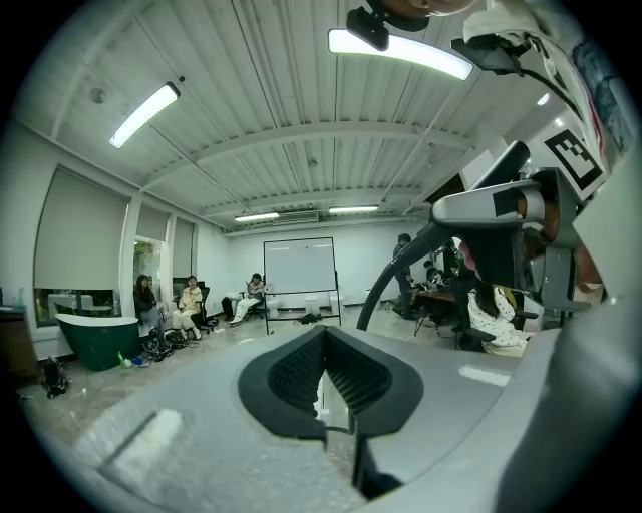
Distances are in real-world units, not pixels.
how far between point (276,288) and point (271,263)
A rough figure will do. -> ~41 cm
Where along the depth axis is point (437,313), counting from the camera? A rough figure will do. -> ~216 cm
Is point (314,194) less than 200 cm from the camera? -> No
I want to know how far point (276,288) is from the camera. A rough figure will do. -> ~231 cm
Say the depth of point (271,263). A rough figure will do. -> ~235 cm
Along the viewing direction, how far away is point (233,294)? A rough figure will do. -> ~352 cm
